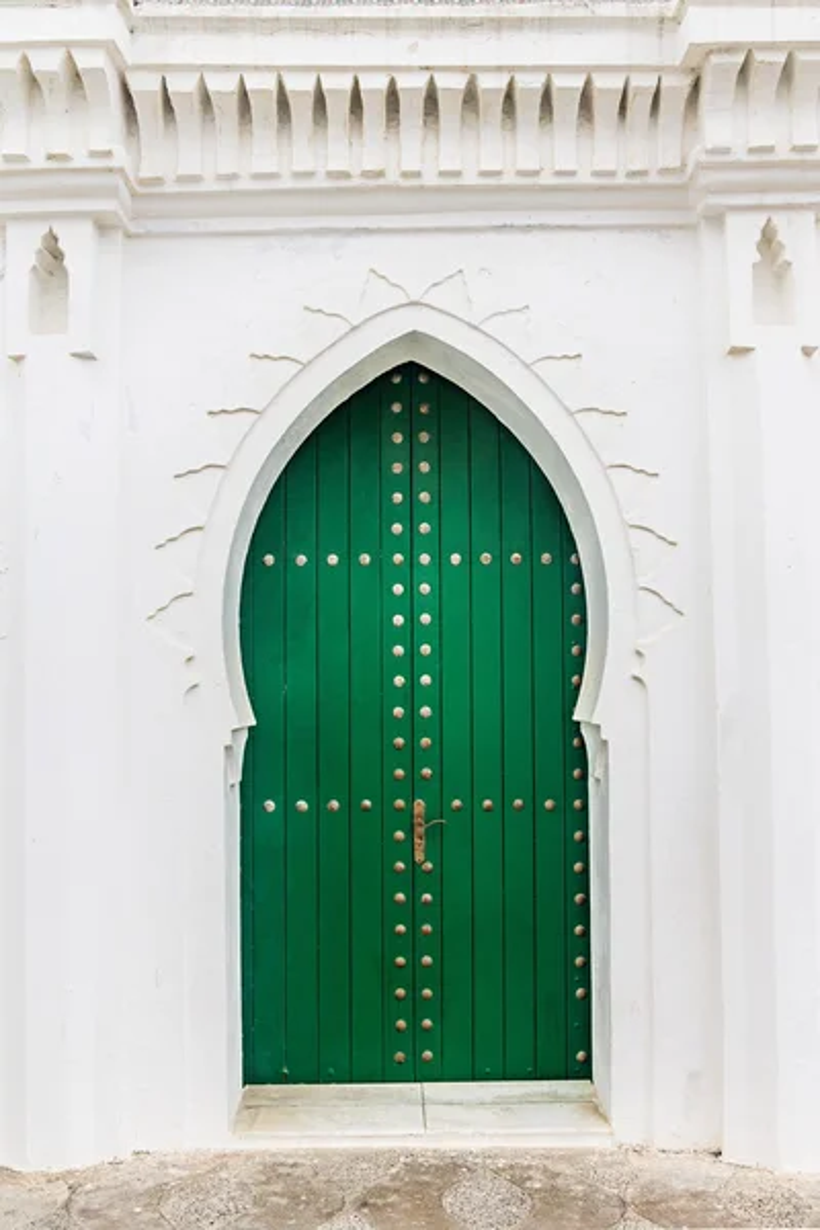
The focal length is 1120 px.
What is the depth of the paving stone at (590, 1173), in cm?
343.9
